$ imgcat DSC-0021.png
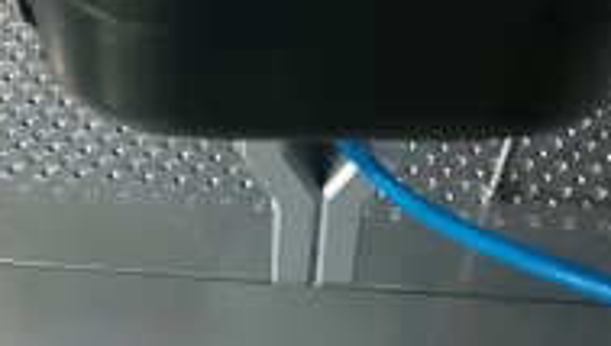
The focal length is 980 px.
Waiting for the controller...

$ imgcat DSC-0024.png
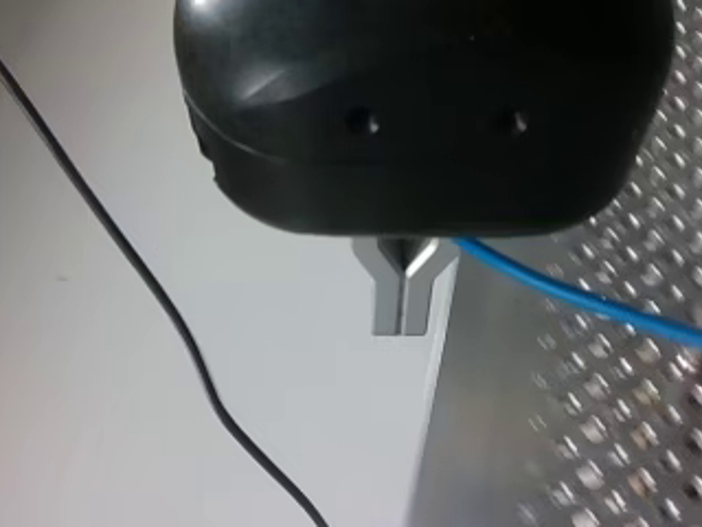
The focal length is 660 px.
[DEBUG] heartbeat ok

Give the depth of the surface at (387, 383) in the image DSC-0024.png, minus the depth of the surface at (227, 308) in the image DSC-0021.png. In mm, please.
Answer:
-201 millimeters
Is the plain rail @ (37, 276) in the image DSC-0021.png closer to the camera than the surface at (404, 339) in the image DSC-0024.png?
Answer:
nope
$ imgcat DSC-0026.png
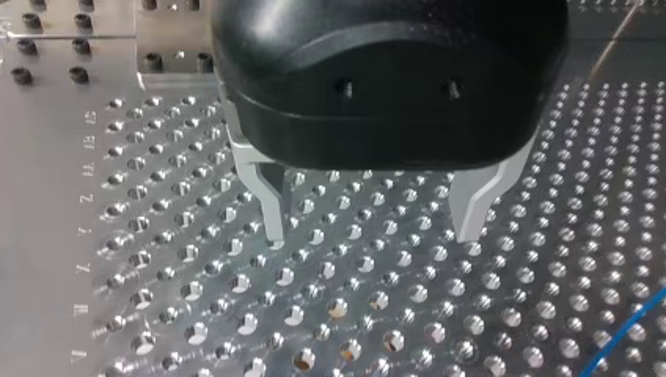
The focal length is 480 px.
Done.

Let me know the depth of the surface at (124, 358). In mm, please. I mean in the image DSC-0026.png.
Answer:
184 millimeters
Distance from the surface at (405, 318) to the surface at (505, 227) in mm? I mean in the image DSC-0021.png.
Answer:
91 millimeters
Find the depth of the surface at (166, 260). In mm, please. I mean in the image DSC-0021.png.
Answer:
542 millimeters
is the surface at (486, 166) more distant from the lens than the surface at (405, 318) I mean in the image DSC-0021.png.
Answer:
yep
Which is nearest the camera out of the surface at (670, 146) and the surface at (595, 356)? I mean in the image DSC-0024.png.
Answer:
the surface at (595, 356)
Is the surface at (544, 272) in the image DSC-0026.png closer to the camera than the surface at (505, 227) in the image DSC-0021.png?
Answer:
yep
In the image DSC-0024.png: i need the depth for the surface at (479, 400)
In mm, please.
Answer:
302 millimeters
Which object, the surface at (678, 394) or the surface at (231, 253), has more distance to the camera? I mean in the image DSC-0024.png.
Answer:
the surface at (231, 253)
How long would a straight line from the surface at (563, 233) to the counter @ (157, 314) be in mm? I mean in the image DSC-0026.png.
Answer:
215 millimeters
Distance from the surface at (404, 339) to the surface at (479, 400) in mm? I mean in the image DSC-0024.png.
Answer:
50 millimeters
